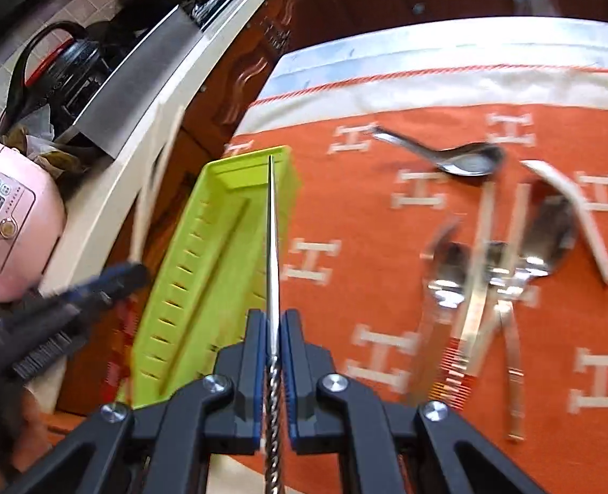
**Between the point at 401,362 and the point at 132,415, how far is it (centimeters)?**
19.7 centimeters.

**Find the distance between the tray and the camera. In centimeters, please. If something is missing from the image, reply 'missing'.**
34.0 centimeters.

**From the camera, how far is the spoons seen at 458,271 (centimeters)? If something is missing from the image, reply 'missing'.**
22.5 centimeters.

